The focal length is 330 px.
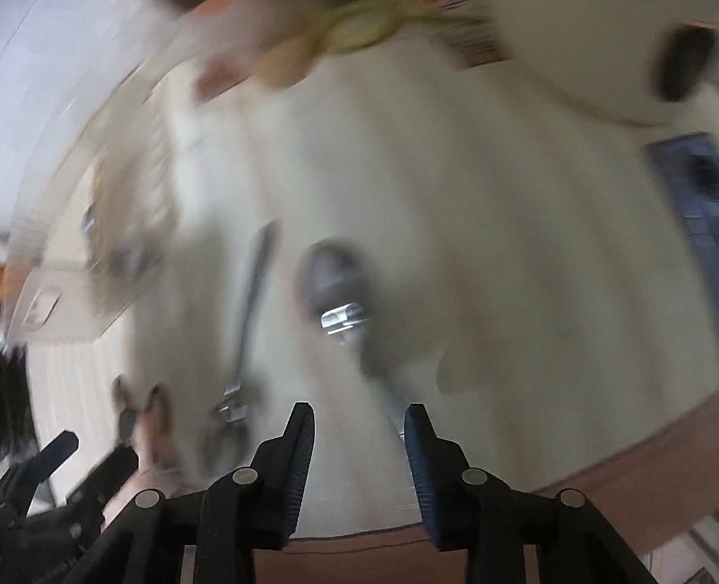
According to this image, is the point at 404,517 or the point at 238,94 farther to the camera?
the point at 238,94

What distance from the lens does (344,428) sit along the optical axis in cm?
16.1

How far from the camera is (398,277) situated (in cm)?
16.3

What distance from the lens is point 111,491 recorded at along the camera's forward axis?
0.107 m

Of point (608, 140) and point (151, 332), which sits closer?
point (608, 140)

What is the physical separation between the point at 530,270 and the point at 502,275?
14 millimetres

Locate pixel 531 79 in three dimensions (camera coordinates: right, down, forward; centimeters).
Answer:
(10.1, -13.0, 15.0)

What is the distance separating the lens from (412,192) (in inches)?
6.53

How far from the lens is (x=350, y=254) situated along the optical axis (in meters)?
0.171

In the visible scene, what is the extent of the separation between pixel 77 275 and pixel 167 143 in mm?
203

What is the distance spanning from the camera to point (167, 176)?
24.4cm

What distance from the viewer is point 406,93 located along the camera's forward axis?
0.176 meters

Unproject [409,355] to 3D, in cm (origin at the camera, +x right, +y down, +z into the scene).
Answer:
(2.4, 3.0, 15.5)

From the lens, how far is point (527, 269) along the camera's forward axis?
5.58 inches

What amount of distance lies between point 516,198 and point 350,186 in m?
0.088

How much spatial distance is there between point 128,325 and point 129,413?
0.077m

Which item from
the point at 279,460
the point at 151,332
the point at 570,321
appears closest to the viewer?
the point at 279,460

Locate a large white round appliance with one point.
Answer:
[603,42]
